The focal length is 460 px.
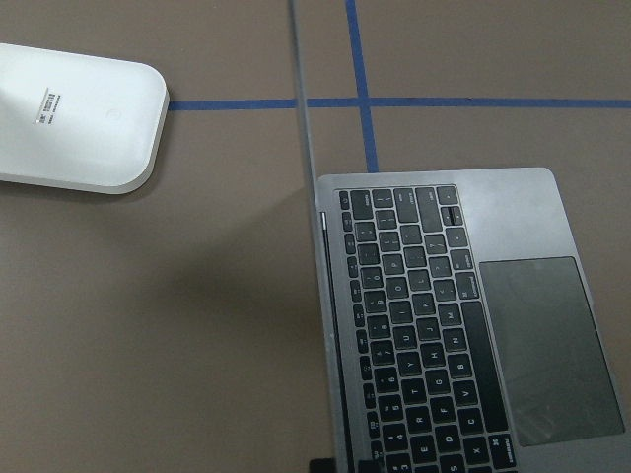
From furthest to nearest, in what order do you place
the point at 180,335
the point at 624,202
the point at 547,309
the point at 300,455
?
the point at 624,202 > the point at 547,309 > the point at 180,335 > the point at 300,455

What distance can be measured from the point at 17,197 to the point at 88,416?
18.0 cm

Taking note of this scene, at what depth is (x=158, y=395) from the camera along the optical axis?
0.319 m

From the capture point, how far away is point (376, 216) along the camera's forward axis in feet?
1.243

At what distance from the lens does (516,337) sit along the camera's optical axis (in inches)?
13.80

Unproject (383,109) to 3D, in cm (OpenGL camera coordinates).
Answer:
(6.3, 11.9, -42.4)

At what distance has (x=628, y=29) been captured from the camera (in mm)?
491

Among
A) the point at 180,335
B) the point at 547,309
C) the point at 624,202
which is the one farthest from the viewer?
the point at 624,202

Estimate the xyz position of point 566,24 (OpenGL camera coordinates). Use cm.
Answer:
(26.7, 22.8, -48.4)

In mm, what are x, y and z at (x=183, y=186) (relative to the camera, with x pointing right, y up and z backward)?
(-108, 43, -376)

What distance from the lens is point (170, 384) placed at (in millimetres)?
322

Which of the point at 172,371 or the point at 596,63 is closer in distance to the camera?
the point at 172,371

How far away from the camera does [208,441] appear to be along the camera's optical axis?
1.023 ft

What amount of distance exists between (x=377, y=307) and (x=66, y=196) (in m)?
0.261

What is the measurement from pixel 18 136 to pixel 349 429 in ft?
1.116

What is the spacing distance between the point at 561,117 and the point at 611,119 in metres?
0.052

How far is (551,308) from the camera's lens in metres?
0.363

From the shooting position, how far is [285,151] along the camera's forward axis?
39.8 centimetres

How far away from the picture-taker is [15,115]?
0.369 m

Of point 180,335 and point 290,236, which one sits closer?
point 180,335

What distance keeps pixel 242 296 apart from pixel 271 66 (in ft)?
0.724

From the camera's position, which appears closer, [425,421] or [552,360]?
[425,421]

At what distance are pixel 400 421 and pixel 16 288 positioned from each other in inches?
11.61
